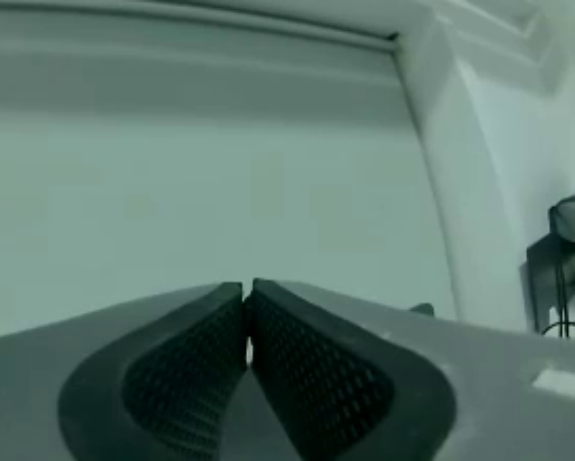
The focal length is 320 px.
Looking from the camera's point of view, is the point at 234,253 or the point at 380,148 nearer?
the point at 234,253

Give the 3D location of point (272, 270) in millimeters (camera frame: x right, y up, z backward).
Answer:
(-32, -88, -725)

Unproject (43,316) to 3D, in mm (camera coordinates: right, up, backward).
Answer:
(-433, -189, -514)

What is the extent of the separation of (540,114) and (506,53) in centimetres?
30.7

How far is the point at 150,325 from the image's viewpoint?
79mm

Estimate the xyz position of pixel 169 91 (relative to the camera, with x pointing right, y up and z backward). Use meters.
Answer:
(-0.267, 0.302, -0.636)

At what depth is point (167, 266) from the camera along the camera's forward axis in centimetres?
62.3

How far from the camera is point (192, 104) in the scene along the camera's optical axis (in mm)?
660

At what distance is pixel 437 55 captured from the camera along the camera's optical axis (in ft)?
2.902

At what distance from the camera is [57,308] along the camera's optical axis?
0.527 metres

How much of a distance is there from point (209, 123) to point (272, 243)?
0.307 meters

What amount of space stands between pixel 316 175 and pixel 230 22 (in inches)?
18.63

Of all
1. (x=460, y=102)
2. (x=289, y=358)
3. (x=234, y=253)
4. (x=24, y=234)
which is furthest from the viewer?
(x=460, y=102)

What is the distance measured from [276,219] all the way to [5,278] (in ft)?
1.856

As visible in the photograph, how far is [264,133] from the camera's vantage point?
740mm

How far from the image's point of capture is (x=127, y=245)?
589mm

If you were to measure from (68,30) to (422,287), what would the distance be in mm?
1147

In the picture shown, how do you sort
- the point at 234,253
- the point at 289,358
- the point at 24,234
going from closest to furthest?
the point at 289,358 → the point at 24,234 → the point at 234,253

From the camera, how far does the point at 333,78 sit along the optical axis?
857 millimetres

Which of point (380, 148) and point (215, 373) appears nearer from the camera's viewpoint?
point (215, 373)

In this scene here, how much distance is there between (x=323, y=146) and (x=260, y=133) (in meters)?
0.180

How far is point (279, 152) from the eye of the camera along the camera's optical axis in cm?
75.3

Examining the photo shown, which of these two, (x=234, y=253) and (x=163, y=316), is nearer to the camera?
(x=163, y=316)
